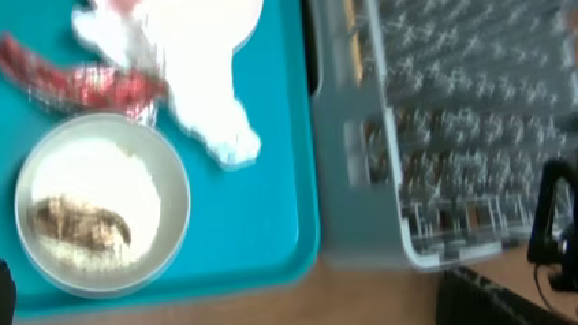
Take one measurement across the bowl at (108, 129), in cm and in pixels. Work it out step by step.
Physical size: about 12.7 cm
Edges: (102, 114), (102, 297)
Size in pixels = 297 - 114 = 183 px
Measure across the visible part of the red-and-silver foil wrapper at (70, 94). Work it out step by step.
Physical size: about 3.6 cm
Edges: (66, 112), (79, 66)
Size in pixels = sqrt((79 - 66)^2 + (112 - 66)^2) = 48 px
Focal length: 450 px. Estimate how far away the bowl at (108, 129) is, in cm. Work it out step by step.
Distance from the camera = focal length * physical size / size in pixels = 450 * 12.7 / 183 = 31.2 cm
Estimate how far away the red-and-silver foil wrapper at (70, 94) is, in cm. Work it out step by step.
Distance from the camera = focal length * physical size / size in pixels = 450 * 3.6 / 48 = 33.8 cm
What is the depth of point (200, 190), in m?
0.388
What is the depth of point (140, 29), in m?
0.333
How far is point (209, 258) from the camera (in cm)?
38.1
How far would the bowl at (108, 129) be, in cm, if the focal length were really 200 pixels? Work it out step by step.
Distance from the camera = focal length * physical size / size in pixels = 200 * 12.7 / 183 = 13.9 cm
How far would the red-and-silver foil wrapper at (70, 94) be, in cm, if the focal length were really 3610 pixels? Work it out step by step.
Distance from the camera = focal length * physical size / size in pixels = 3610 * 3.6 / 48 = 270.8 cm
